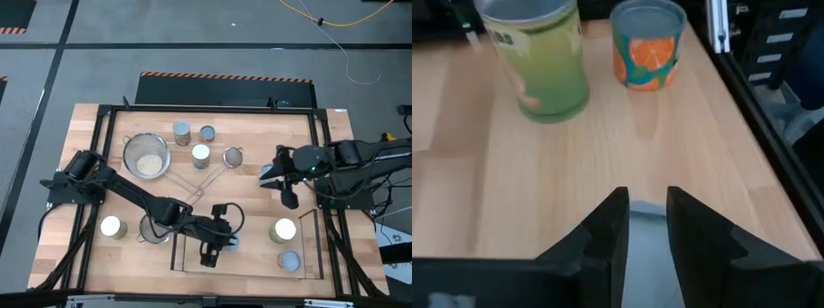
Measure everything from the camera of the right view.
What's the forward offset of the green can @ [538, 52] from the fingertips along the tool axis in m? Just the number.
0.114

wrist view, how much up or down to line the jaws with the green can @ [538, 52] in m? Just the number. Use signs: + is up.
0.047

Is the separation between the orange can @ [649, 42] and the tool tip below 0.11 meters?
no

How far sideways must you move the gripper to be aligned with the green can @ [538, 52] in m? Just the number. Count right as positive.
-0.065

